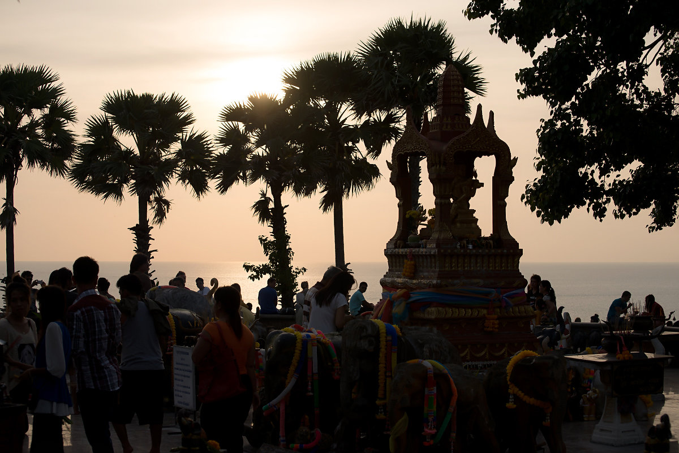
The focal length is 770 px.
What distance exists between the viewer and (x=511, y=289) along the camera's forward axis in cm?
1119

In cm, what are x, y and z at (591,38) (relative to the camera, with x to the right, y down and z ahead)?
(417, -312, 1281)

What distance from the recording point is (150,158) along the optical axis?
24.5 m

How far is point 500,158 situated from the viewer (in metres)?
11.8

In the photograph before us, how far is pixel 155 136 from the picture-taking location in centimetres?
2434

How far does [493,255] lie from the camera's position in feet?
36.7

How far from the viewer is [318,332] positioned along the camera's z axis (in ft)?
26.2

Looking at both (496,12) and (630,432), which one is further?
(496,12)

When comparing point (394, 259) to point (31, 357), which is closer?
point (31, 357)

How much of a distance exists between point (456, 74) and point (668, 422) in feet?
24.9

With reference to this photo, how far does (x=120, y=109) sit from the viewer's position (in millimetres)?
24188

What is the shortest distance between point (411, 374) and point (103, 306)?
2.59 metres

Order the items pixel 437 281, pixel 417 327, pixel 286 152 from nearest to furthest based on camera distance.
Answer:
pixel 417 327, pixel 437 281, pixel 286 152

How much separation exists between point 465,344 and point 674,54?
7.14 m

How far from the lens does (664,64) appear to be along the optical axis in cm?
1427

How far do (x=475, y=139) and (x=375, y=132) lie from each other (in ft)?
41.3

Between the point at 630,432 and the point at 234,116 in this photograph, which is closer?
the point at 630,432

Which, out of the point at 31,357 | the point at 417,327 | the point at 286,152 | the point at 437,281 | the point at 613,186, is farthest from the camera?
the point at 286,152

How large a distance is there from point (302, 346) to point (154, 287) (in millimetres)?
5003

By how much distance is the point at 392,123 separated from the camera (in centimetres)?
2383

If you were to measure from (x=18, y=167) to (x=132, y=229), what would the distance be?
4.53m

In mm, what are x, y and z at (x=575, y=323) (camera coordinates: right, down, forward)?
(5304, 2190, 17438)

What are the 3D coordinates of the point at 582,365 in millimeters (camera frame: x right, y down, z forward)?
(3325, 1905, 10602)
